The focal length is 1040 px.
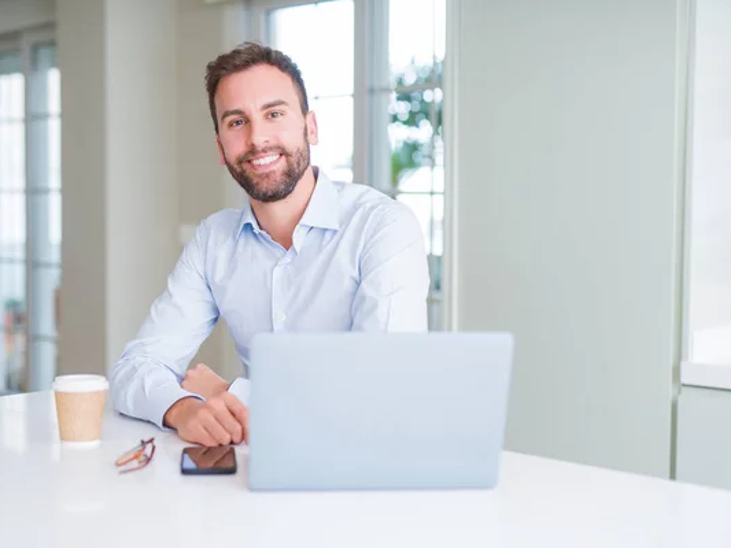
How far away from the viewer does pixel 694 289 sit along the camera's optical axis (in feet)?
9.04

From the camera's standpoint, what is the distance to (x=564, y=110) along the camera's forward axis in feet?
9.79

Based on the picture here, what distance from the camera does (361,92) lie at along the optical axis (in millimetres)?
4110

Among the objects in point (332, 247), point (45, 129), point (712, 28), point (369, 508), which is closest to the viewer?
point (369, 508)

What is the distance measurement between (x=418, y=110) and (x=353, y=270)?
1863mm

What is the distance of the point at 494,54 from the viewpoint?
3.15 metres

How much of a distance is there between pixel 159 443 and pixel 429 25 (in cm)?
255

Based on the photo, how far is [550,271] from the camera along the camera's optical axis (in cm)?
302

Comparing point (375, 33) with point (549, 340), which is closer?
point (549, 340)

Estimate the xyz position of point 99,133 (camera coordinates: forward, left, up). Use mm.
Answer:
(4693, 1211, 640)

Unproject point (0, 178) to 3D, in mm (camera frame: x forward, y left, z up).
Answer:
(6116, 2167, 566)

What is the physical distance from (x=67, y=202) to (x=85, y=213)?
0.55 ft

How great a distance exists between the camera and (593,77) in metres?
2.91

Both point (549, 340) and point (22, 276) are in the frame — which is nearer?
point (549, 340)

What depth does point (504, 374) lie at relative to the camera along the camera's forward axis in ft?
4.43

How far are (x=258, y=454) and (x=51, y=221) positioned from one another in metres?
4.67

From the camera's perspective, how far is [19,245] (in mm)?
5990

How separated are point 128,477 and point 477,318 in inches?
74.7

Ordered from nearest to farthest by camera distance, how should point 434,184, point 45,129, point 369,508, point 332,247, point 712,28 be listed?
point 369,508 < point 332,247 < point 712,28 < point 434,184 < point 45,129

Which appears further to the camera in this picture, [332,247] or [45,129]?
[45,129]

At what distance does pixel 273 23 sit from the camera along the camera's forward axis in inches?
178

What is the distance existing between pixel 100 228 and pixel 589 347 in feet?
8.53

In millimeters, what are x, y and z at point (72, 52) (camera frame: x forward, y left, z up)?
(4851, 1381, 1042)
